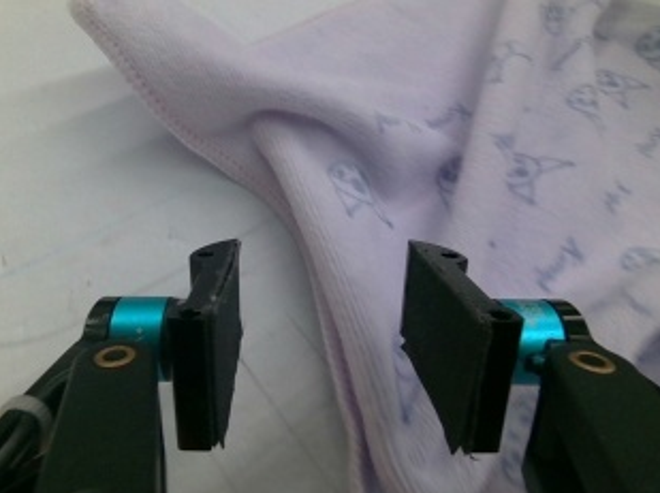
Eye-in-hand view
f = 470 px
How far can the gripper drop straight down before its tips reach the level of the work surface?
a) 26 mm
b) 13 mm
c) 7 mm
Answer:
a
